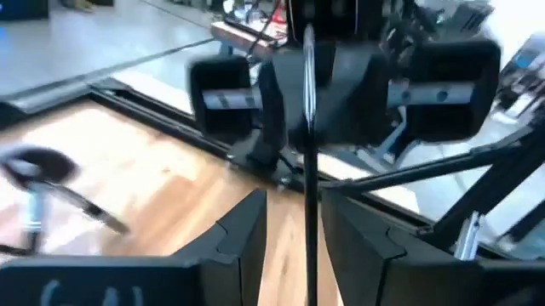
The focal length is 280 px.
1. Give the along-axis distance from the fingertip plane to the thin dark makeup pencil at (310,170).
About 9 millimetres.
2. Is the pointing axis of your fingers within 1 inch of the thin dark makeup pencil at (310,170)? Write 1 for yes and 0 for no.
1
